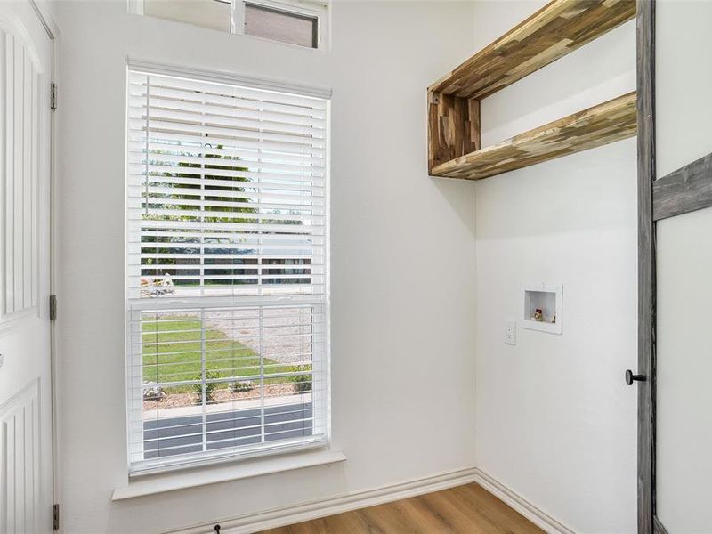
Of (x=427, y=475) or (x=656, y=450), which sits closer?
(x=656, y=450)

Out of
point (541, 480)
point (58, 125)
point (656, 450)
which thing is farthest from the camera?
point (541, 480)

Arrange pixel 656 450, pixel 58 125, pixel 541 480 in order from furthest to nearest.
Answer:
pixel 541 480
pixel 58 125
pixel 656 450

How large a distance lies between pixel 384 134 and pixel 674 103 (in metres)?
1.47

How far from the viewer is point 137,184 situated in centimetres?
189

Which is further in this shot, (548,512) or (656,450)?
(548,512)

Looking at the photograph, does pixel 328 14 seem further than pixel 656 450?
Yes

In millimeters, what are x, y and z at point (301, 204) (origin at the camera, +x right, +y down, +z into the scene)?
(-262, -301, 2152)

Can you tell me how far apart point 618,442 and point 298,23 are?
2.30m

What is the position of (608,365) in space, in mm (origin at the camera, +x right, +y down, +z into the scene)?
(981, 382, 1739)

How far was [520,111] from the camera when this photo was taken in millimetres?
2140

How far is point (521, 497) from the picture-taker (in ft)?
7.08

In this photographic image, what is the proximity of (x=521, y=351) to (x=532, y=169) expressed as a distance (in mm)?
865

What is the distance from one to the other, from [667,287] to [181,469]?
1.92 metres

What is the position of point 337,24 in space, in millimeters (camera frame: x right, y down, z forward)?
(-88, -1176, 2176)

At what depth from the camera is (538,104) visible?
6.68 ft

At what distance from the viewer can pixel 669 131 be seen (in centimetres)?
96

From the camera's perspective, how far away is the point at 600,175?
1757mm

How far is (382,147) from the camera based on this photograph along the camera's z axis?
2.27 meters

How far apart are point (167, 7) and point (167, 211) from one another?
2.91 feet

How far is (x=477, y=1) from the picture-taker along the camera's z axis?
2.42 m

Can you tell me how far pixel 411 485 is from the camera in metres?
2.31

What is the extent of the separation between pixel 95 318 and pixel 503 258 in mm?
1868
